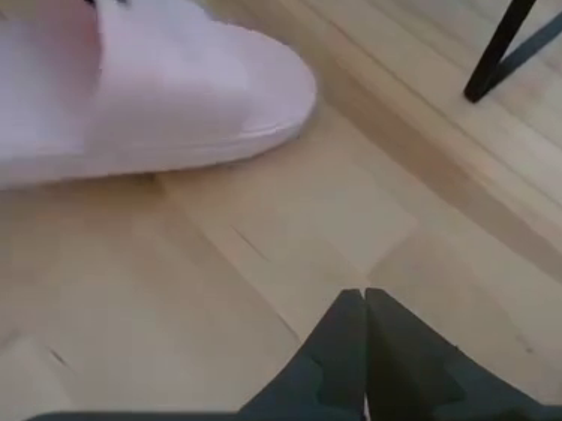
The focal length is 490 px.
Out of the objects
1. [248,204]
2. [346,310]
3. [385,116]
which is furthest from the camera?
[385,116]

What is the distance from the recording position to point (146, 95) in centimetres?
20.7

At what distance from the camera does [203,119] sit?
0.230m

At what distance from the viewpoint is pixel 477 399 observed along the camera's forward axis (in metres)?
0.058

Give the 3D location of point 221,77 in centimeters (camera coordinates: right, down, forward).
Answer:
(-2.7, -6.2, 23.0)

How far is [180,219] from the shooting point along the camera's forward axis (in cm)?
25.9

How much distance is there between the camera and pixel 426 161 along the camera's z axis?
0.924 ft

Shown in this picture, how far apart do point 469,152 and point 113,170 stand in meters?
0.200

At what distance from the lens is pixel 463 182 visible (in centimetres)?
27.6

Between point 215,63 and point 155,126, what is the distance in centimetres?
4.2

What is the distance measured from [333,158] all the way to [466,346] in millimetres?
125

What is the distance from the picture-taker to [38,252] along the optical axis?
0.248 m

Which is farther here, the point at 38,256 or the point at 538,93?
the point at 538,93

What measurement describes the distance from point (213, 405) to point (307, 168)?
0.439ft

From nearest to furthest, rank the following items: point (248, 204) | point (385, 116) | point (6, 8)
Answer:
point (248, 204) < point (385, 116) < point (6, 8)

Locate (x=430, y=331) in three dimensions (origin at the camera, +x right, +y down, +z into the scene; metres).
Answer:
(0.025, 0.020, 0.079)

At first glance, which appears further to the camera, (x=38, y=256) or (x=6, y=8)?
(x=6, y=8)

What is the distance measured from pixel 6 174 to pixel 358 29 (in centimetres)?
23.4

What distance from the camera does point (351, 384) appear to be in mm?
63

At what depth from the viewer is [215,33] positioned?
247 millimetres

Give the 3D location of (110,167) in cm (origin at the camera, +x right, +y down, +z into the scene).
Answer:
(-7.7, -2.0, 22.6)

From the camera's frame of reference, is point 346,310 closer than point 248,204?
Yes

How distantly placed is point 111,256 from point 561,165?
0.863 feet
